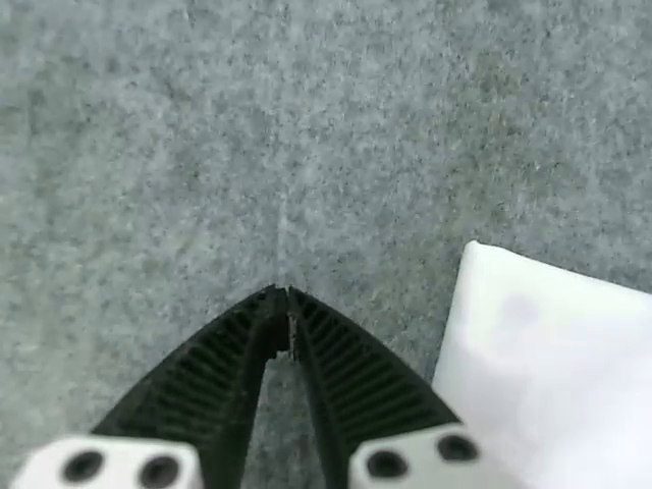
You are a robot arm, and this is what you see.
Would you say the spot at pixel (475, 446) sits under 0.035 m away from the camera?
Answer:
Nope.
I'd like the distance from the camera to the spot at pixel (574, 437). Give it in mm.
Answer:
151 mm.
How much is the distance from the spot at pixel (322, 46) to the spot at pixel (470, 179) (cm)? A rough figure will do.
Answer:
6 cm.
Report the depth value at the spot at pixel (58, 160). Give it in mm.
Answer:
126 mm.
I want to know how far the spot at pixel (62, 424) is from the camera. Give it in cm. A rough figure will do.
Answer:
12 cm.
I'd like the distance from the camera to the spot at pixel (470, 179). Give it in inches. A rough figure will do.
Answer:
6 in.
